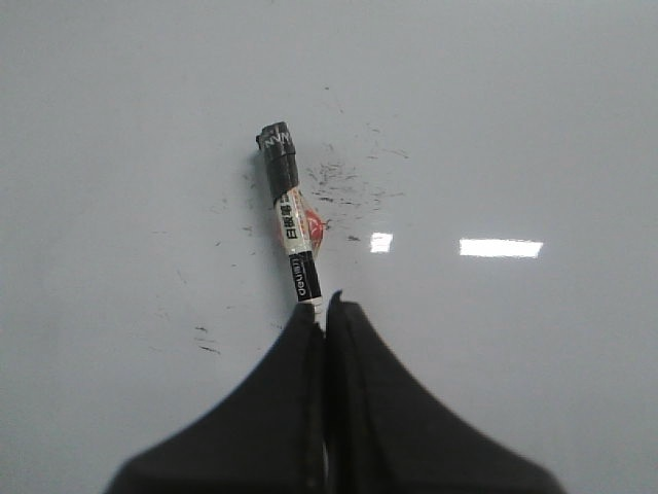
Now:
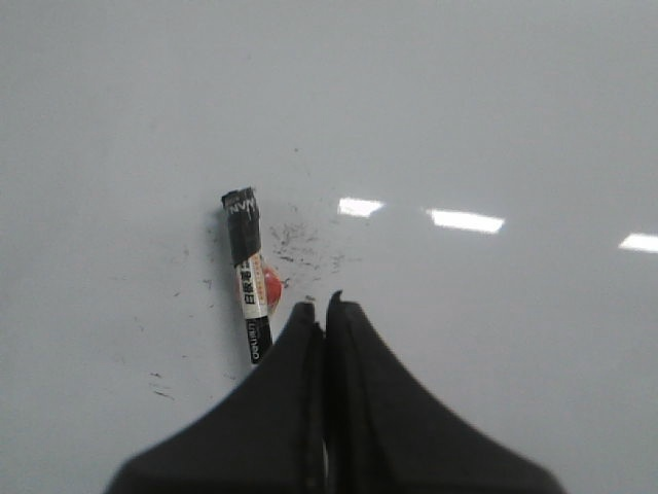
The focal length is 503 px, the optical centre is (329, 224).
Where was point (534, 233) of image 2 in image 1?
[585, 151]
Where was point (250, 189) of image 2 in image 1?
[283, 123]
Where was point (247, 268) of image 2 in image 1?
[286, 201]
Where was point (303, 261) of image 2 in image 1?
[343, 201]
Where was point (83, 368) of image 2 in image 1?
[127, 326]
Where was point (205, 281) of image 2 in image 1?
[245, 228]
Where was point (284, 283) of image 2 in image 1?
[325, 225]
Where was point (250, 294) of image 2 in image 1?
[292, 229]
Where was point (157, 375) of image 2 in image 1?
[203, 328]
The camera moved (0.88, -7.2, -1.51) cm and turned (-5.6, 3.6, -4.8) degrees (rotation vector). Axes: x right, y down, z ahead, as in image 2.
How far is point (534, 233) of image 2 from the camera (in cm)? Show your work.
Same point in image 1: (585, 151)
Lens distortion: small
With the camera's turn undone = (585, 151) rotated by (5.6, -3.6, 4.8) degrees = (557, 123)
Disparity in y = 123 - 233 = -110 px
Pixels from centre = 123 - 224 = -101 px
Depth = (focal length * move down - pixels from centre * move ahead) / disparity = (503 * (-7.2) - (-101) * (-1.51)) / (-110) = (-3621.6 - 152.51) / (-110) = -3774.11 / (-110) = 34.3 cm
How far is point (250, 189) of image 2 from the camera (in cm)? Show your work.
Same point in image 1: (283, 123)
Lens distortion: small
With the camera's turn undone = (283, 123) rotated by (5.6, -3.6, 4.8) degrees = (260, 65)
Disparity in y = 65 - 189 = -124 px
Pixels from centre = 65 - 224 = -159 px
Depth = (focal length * move down - pixels from centre * move ahead) / disparity = (503 * (-7.2) - (-159) * (-1.51)) / (-124) = (-3621.6 - 240.09) / (-124) = -3861.69 / (-124) = 31.1 cm
